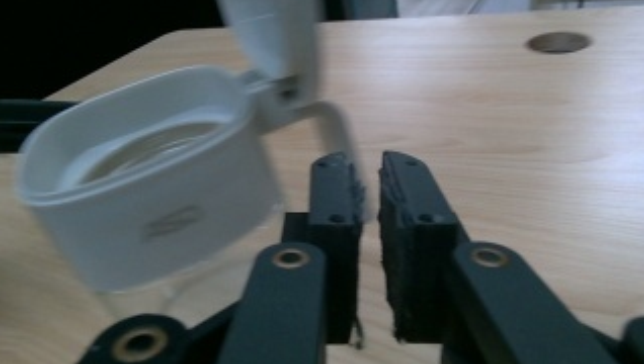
Find a jar. Give the pixel, then the depth in mm. Answer: (154, 187), 125 millimeters
